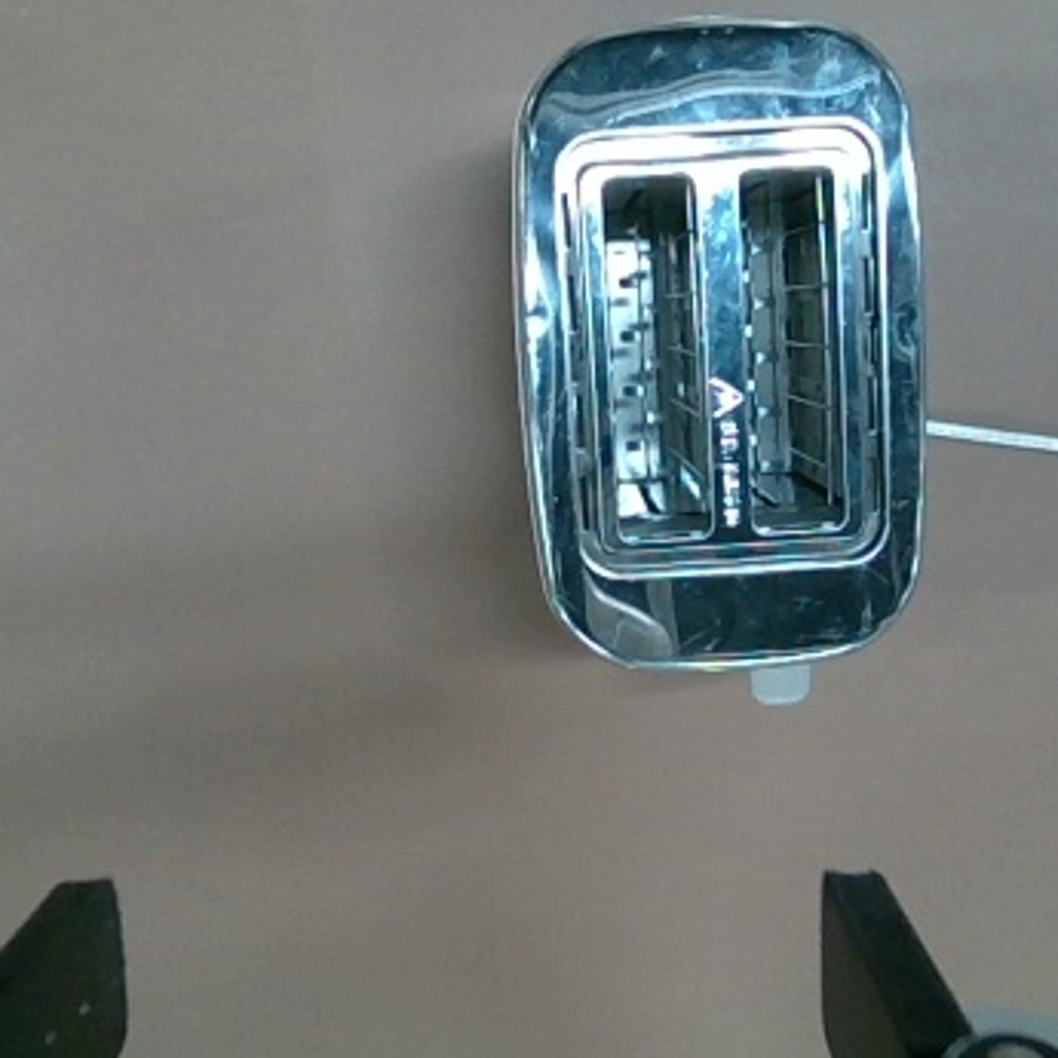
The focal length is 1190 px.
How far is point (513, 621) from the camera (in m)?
0.654
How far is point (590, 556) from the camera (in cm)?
46.6
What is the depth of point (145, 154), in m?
0.623
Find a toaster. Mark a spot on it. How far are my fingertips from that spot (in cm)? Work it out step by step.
Where the fingertips would meet: at (472, 897), depth ≈ 16.4 cm
Toaster: at (716, 207), depth ≈ 44.7 cm
Forward = object depth - fingertip depth = 44.7 - 16.4 = 28.3 cm
Right of the fingertips ≈ 7.3 cm
Down from the fingertips ≈ -15.7 cm
Total distance = √(forward² + right² + down²) = √(28.3² + 7.3² + (-15.7)²) = 33.2 cm
